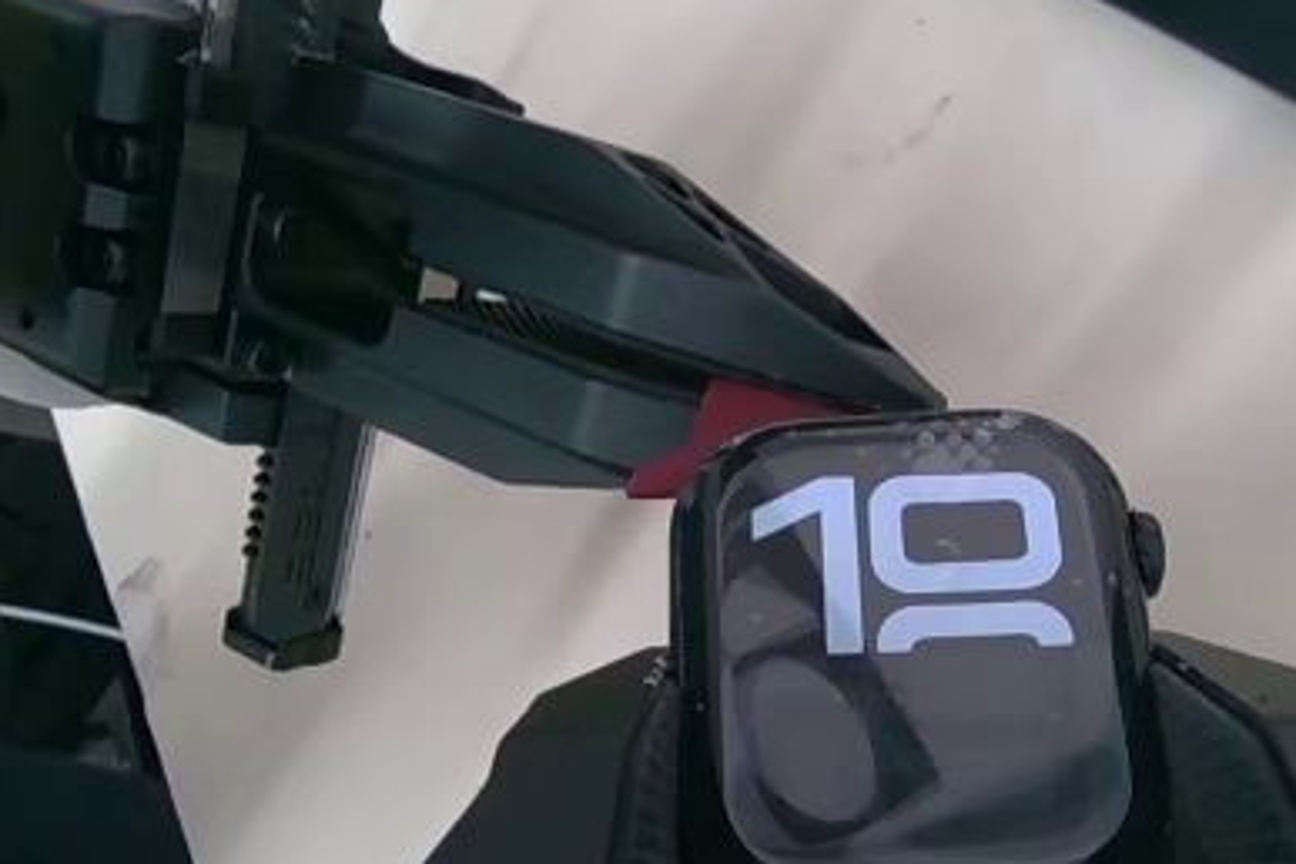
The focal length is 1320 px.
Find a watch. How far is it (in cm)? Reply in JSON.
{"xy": [915, 674], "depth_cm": 9.3}
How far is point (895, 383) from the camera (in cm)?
12.2
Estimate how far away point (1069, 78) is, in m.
0.220
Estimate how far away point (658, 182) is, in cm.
12.1
